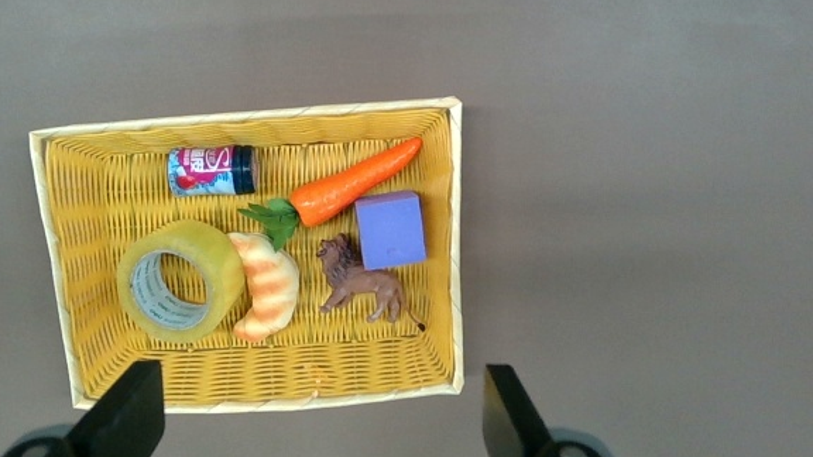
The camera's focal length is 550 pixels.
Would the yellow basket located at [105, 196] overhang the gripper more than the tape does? yes
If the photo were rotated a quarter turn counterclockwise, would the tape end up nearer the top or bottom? bottom
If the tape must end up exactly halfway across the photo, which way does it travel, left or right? right
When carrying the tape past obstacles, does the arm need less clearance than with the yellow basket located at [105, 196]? yes
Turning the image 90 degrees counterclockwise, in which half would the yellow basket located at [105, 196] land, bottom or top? bottom
